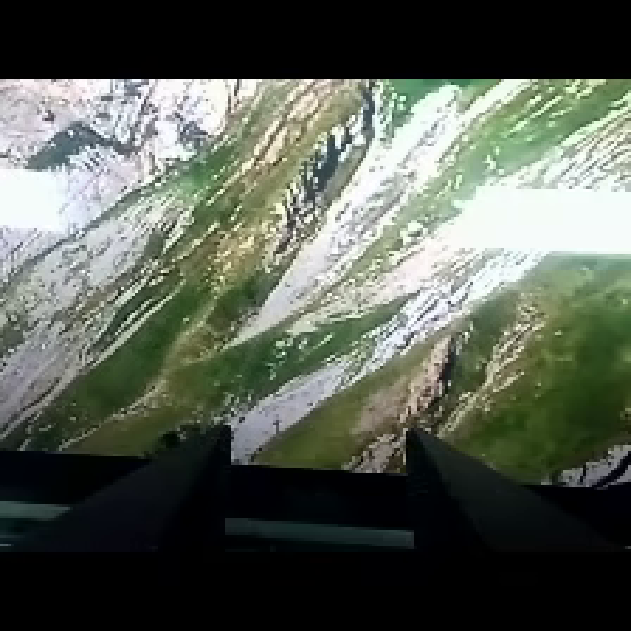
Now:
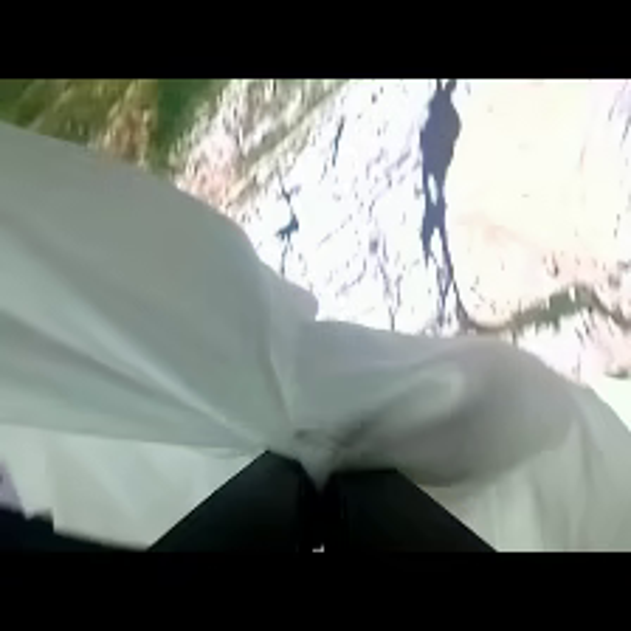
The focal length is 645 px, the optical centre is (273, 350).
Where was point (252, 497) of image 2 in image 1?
on the gripper
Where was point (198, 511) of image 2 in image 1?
on the gripper
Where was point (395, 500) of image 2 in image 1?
on the gripper
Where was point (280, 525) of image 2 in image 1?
on the gripper
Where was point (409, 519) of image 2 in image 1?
on the gripper
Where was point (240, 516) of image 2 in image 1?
on the gripper
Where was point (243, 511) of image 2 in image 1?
on the gripper
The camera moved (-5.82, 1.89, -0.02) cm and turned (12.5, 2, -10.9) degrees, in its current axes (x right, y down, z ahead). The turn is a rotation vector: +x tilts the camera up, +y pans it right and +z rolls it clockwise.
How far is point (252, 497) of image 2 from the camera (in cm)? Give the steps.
In image 1: it moves with the camera, so can't triangulate
Depth ≈ 12.0 cm
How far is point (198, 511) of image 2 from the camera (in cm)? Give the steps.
In image 1: it moves with the camera, so can't triangulate
Depth ≈ 11.4 cm
